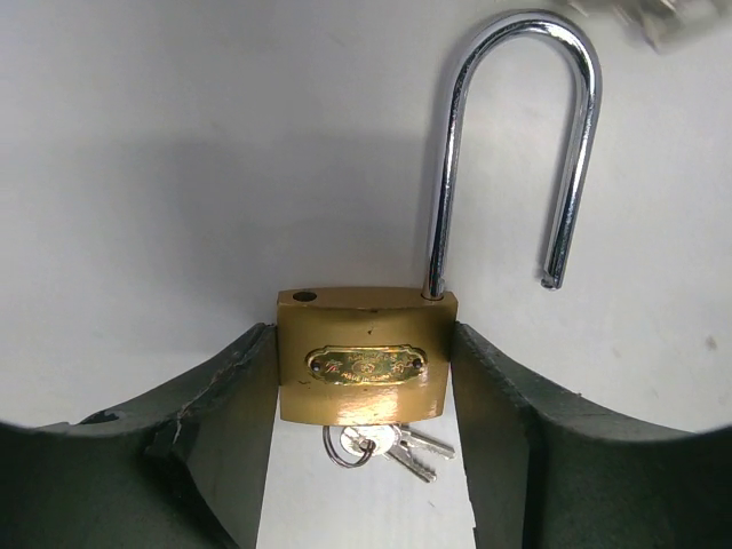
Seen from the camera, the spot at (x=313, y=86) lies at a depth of 125 mm.
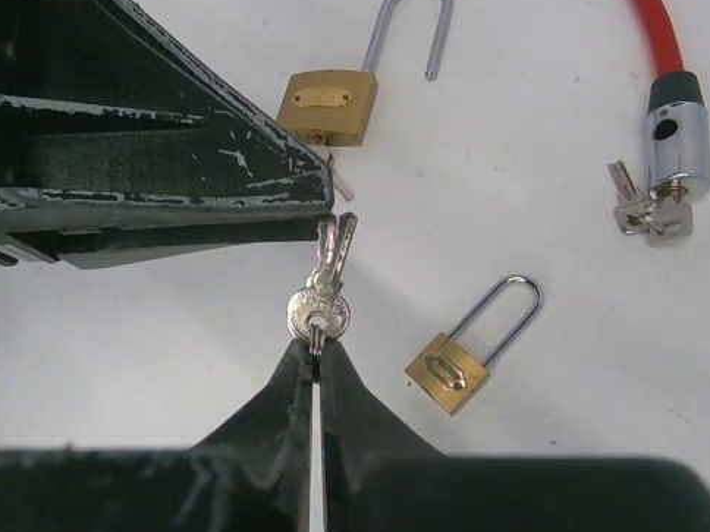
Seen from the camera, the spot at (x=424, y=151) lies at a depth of 327 mm.
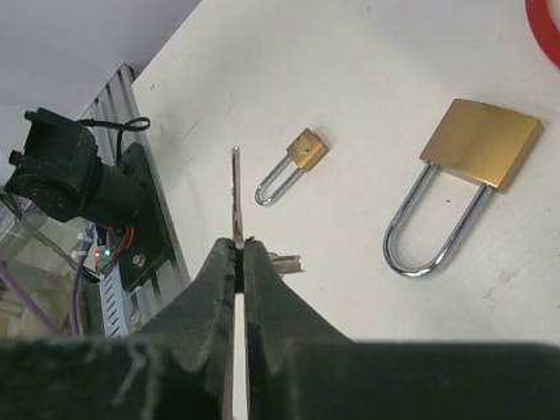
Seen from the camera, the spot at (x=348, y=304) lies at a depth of 334 mm.
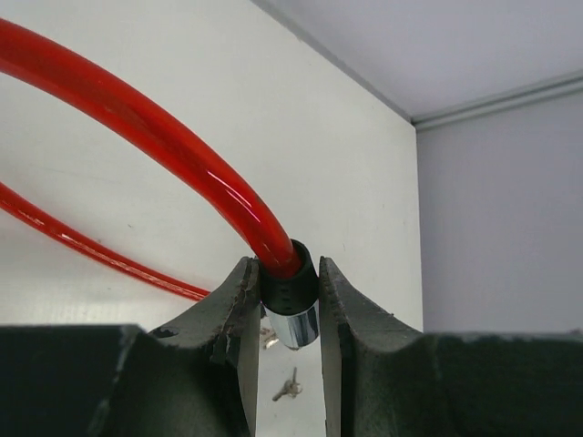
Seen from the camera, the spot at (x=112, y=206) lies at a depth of 288 mm.
